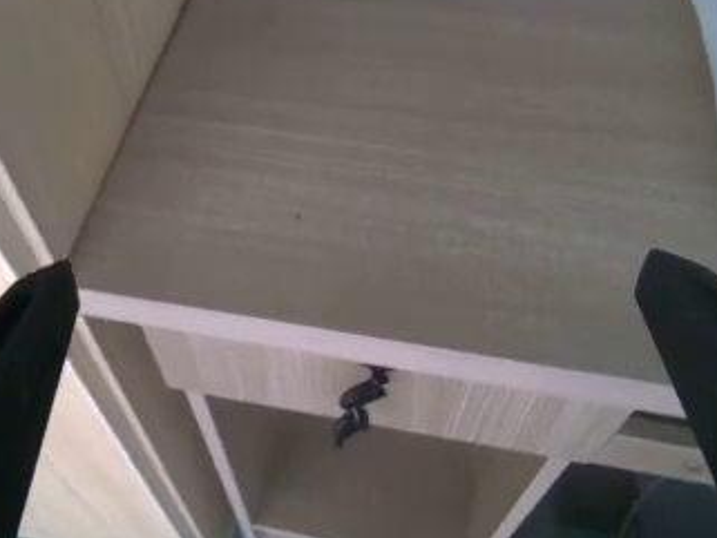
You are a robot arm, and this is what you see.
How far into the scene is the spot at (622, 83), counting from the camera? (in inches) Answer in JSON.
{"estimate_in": 18.1}
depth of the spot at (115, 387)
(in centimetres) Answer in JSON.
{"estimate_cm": 46.8}
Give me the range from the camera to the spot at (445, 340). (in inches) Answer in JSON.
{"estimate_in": 14.2}
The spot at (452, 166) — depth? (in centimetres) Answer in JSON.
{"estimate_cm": 41.9}
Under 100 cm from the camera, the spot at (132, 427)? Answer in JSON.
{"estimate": true}
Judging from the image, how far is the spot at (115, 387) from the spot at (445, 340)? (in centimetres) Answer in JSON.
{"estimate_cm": 23.5}
